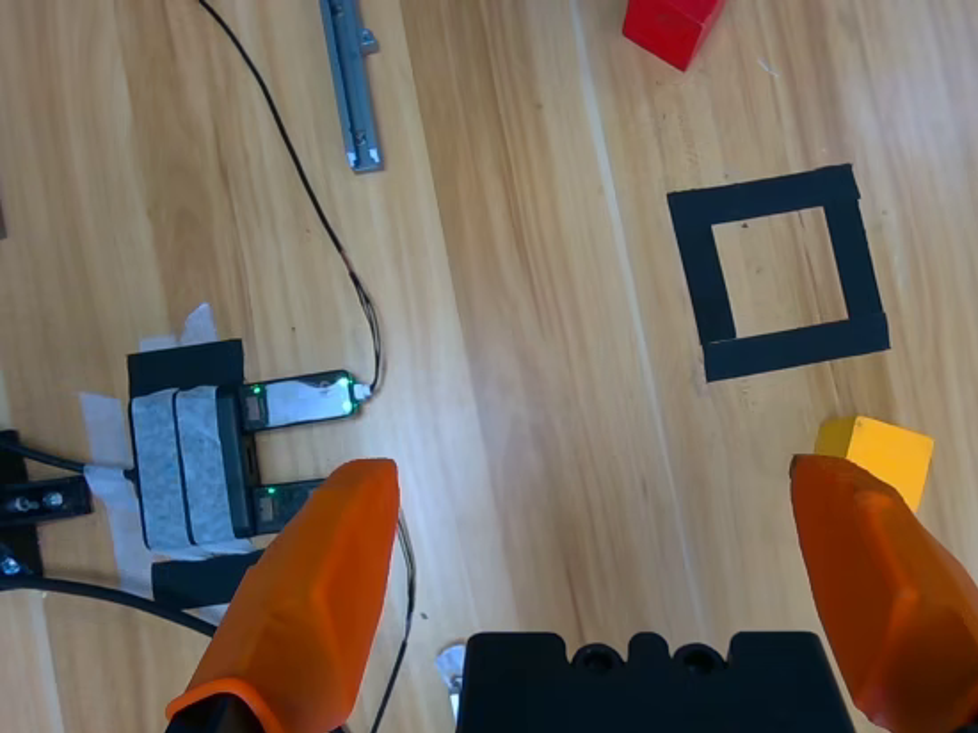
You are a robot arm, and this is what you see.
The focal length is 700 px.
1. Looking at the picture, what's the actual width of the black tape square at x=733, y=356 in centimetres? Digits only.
10.1
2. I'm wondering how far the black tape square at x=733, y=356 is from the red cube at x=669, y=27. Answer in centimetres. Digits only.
16.7
